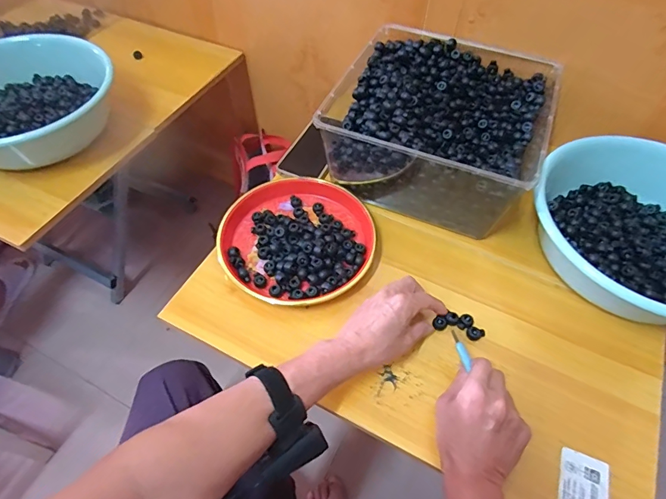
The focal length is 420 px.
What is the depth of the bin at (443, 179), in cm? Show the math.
Endpoints: (321, 104), (538, 176)
Real size ≈ 36.8 cm
Size in the image = √((538 - 321)² + (176 - 104)²) = 229 px
Depth = focal length · real size / size in the image = 420 · 36.8 / 229 = 67.5 cm
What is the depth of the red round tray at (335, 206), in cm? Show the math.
Endpoints: (215, 241), (376, 241)
Real size ≈ 23.9 cm
Size in the image = 376 - 215 = 161 px
Depth = focal length · real size / size in the image = 420 · 23.9 / 161 = 62.3 cm
